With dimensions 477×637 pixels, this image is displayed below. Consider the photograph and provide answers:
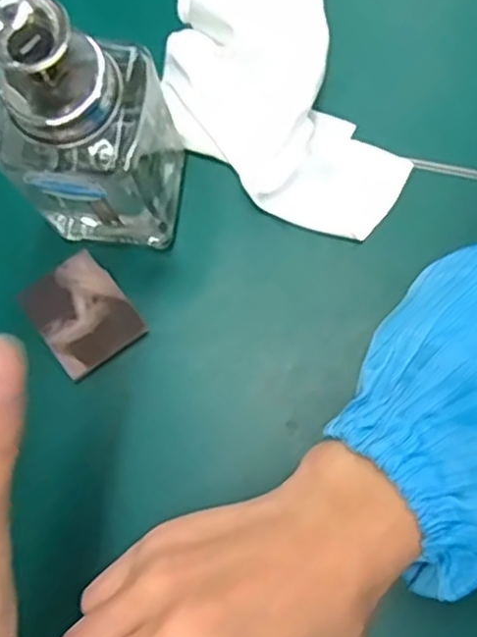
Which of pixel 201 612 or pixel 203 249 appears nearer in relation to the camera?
pixel 201 612

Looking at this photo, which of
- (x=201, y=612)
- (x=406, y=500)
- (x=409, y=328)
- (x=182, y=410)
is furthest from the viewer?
(x=182, y=410)

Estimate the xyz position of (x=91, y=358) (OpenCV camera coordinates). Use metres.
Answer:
(-0.063, 0.018, 0.315)

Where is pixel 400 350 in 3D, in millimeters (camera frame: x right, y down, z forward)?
(62, 12, 263)

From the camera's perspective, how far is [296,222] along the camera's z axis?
326 millimetres

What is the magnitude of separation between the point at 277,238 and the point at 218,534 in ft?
0.469

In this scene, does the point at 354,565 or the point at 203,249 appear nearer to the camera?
the point at 354,565

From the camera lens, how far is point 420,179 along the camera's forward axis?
0.327 meters

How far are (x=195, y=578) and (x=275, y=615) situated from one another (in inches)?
1.10

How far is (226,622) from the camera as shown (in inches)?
8.20

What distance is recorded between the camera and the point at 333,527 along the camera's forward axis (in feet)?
0.757

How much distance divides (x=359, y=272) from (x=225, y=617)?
0.545 ft

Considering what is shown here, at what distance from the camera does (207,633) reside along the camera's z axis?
0.205m

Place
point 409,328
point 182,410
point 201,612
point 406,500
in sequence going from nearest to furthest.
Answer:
1. point 201,612
2. point 406,500
3. point 409,328
4. point 182,410

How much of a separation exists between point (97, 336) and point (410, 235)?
0.148m

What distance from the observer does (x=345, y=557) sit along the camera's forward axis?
0.225 metres

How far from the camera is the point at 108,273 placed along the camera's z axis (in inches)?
12.83

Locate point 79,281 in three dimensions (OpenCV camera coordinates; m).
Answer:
(-0.070, -0.016, 0.323)

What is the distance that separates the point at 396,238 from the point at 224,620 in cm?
18.8

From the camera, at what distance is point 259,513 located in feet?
0.790

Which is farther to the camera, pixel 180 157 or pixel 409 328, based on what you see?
pixel 180 157

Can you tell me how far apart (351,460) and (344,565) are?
3.8 centimetres

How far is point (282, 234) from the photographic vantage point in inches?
12.77
